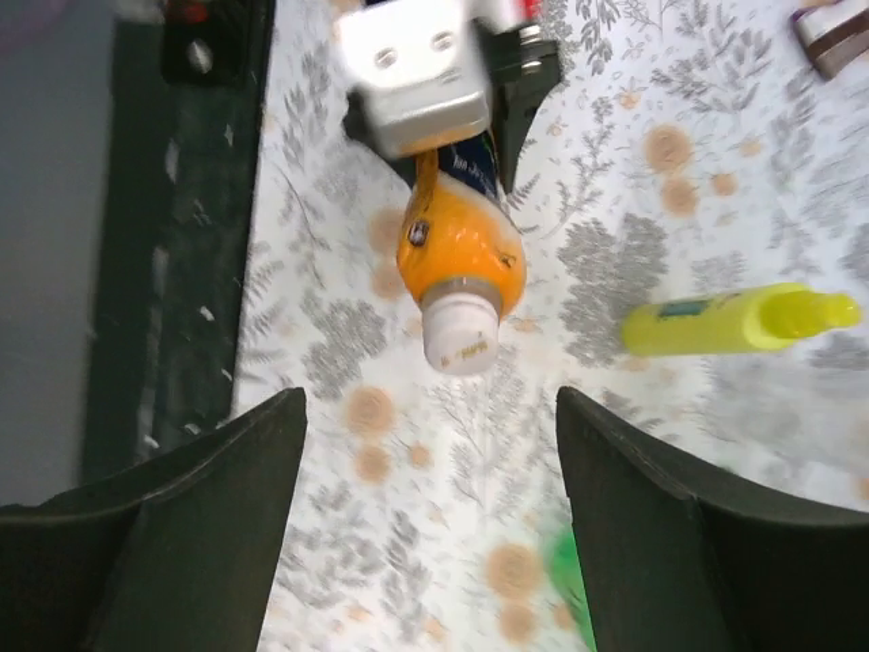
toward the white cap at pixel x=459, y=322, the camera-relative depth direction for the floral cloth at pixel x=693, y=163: closer
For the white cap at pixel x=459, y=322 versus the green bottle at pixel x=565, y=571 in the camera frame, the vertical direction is up.
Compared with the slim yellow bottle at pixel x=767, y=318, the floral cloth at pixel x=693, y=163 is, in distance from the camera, farther.
